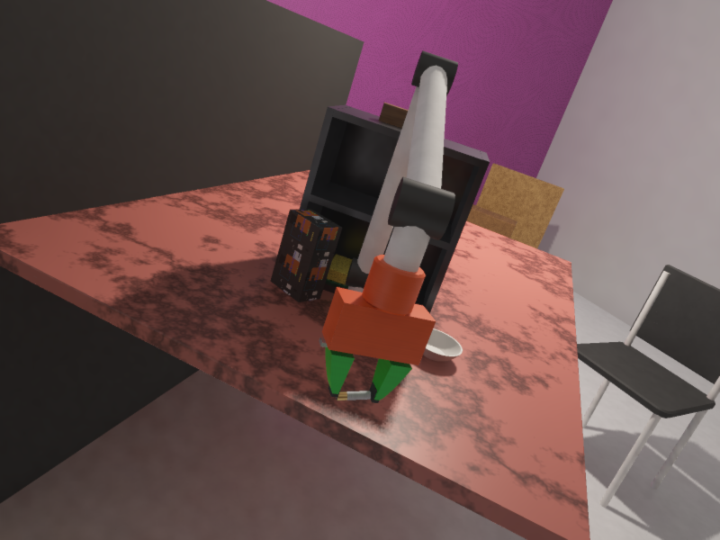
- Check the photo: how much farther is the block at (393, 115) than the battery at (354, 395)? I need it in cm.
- Just about 44 centimetres.
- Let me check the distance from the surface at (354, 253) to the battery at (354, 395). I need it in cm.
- Roughly 69 centimetres in a straight line.
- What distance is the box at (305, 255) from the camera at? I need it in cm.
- Looks like 108 centimetres.
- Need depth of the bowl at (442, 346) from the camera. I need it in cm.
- Somewhere near 110 centimetres.
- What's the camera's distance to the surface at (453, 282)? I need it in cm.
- About 152 centimetres from the camera.
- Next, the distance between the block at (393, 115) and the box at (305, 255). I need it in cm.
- Estimated: 35 centimetres.
